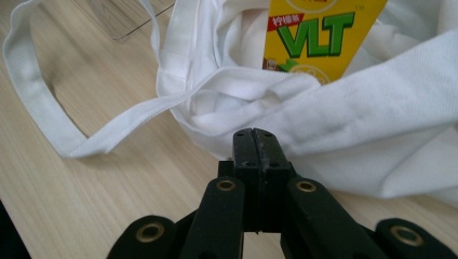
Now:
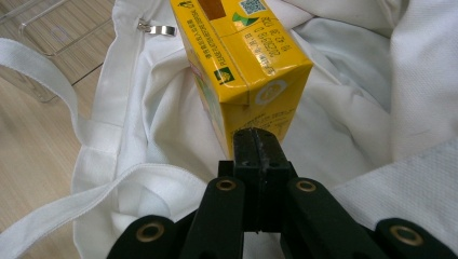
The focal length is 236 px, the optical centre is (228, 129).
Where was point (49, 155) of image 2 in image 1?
[124, 82]
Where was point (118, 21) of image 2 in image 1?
out of view
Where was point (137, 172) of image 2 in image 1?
[221, 74]
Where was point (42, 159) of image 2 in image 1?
[118, 84]
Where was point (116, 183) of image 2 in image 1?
[205, 81]
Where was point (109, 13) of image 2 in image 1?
out of view
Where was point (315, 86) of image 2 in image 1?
hidden
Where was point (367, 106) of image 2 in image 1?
[407, 41]
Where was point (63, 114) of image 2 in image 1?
[133, 50]
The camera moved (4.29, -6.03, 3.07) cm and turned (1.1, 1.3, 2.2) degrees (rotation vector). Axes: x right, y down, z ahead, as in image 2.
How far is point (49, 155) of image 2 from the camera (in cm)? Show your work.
Same point in image 1: (124, 82)
Lens distortion: small
Without the rotation = (124, 82) rotated by (-1.1, -1.3, -2.2) degrees = (116, 90)
Disparity in x = 116 - 49 = 67 px
Pixels from centre = 116 - 228 = -112 px
Depth = (focal length * move right - pixels from centre * move ahead) / disparity = (236 * 4.29 - (-112) * 3.07) / 67 = (1012.44 - (-343.84)) / 67 = 1356.28 / 67 = 20.2 cm
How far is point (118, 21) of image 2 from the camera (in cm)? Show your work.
Same point in image 1: out of view, so can't triangulate
Estimated depth: about 19.9 cm
